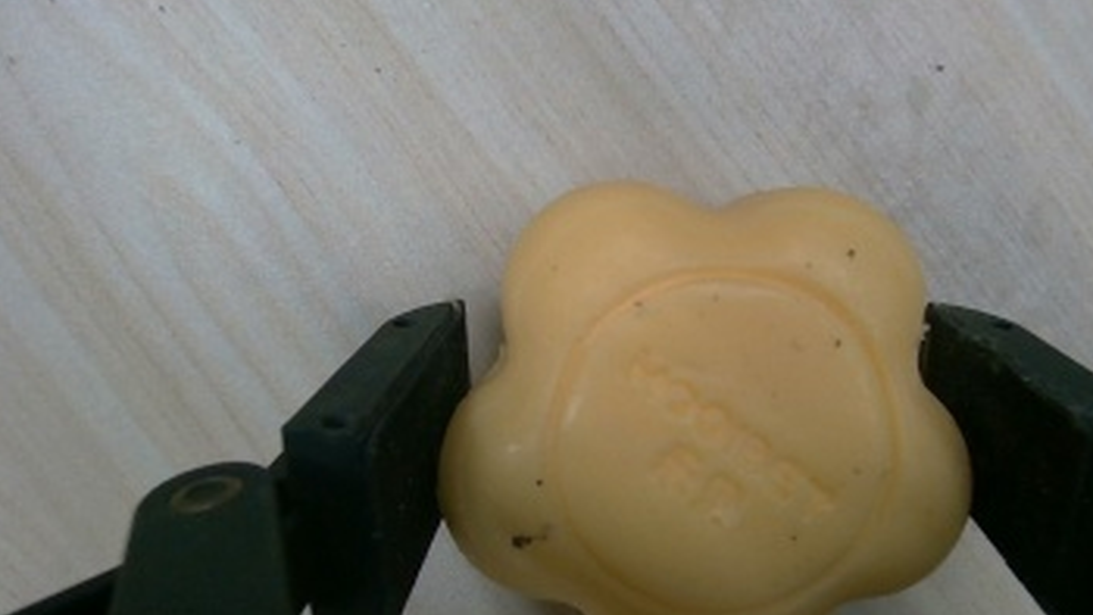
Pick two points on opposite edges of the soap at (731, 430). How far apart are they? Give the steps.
Real size: about 5.5 cm
Endpoints: (451, 430), (957, 430)
Size in the image = 957 - 451 = 506 px
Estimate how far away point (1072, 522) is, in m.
0.065
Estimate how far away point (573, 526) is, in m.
0.066
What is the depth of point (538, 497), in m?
0.067
